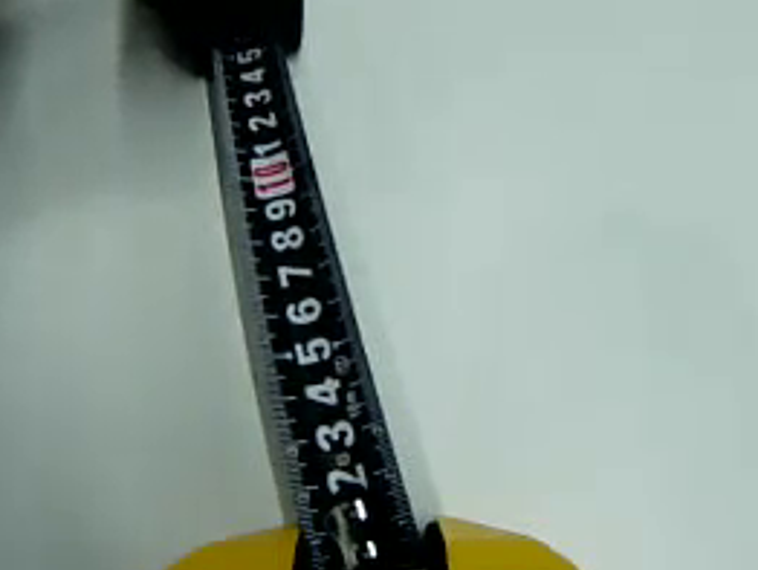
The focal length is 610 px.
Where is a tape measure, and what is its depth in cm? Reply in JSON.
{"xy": [328, 435], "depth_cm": 12.3}
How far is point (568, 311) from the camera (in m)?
0.153
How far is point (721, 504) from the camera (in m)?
0.124
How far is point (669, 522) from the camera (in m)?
0.124
